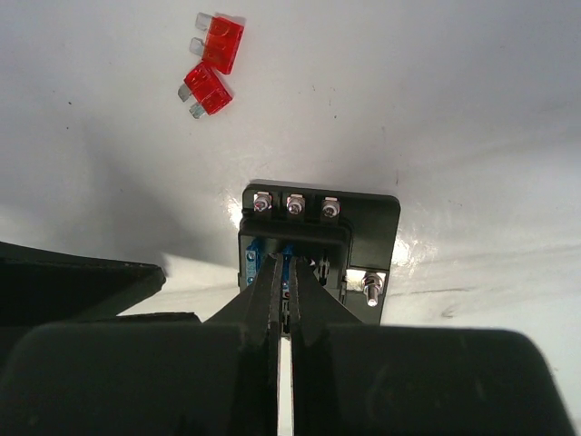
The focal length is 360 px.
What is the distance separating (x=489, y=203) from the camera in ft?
0.495

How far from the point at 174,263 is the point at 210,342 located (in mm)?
170

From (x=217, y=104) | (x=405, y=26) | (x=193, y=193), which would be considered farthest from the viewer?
(x=193, y=193)

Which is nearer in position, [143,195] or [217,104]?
[217,104]

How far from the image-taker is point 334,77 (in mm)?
139

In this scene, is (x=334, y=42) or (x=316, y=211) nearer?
(x=334, y=42)

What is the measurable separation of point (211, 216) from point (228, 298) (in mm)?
50

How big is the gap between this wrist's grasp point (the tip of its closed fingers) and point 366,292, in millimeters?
49

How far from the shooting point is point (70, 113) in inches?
6.42

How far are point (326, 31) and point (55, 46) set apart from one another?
115mm

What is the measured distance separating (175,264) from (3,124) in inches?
4.19

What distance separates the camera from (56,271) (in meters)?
0.156

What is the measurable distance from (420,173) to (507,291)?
2.90 inches

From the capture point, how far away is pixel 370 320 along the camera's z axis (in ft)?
0.595

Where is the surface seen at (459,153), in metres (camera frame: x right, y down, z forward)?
(0.068, -0.027, 0.144)

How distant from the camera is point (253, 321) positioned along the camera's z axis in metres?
0.080

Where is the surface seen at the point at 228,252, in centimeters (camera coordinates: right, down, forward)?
(-3.3, 1.6, 18.3)

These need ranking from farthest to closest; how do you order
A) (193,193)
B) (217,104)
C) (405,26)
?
1. (193,193)
2. (217,104)
3. (405,26)

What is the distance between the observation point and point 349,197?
0.156 metres

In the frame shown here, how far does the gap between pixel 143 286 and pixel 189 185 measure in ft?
0.198

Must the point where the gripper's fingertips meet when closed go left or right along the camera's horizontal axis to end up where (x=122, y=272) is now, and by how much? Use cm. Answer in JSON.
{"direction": "left", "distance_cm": 7.9}

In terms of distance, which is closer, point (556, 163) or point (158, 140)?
point (556, 163)

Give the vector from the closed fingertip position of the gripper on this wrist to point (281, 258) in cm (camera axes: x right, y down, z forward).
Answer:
(0.1, -0.3, -0.9)

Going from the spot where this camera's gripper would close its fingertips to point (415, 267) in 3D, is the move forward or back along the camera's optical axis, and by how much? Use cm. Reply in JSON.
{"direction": "forward", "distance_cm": 2.1}

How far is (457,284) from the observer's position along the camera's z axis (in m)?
0.170

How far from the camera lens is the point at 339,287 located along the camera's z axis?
0.164 meters

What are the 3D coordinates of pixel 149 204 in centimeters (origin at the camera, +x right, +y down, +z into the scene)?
(-7.2, -0.8, 17.8)
